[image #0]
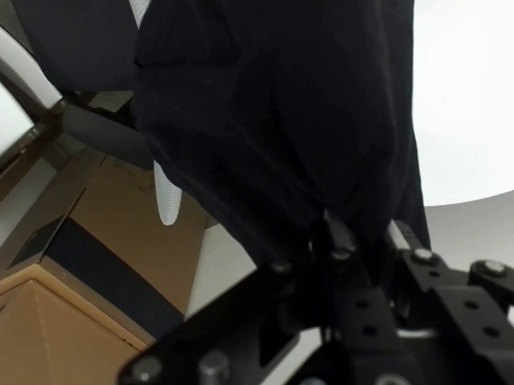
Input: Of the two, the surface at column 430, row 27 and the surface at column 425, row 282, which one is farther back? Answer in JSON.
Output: {"value": "surface at column 430, row 27"}
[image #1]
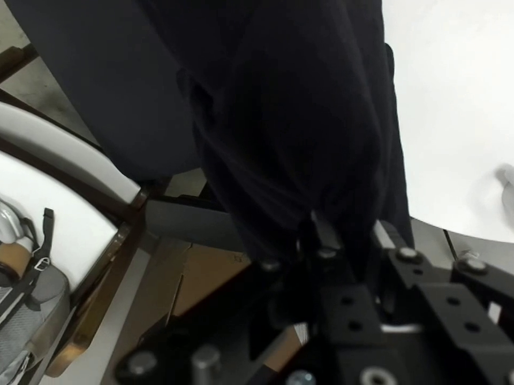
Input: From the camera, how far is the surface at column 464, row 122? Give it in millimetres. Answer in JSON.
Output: {"value_mm": 494}
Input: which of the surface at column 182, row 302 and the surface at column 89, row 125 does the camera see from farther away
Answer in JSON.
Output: {"value": "surface at column 182, row 302"}
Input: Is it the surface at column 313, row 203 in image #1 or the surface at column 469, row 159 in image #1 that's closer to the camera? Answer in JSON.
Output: {"value": "surface at column 313, row 203 in image #1"}
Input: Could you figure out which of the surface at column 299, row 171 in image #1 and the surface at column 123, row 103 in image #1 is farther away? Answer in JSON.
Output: {"value": "surface at column 123, row 103 in image #1"}
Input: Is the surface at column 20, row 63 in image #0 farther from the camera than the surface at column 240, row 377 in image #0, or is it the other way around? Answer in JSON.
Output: {"value": "surface at column 20, row 63 in image #0"}
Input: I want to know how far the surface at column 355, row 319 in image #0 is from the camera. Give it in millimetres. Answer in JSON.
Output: {"value_mm": 91}
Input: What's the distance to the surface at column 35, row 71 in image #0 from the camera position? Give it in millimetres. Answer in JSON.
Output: {"value_mm": 1051}
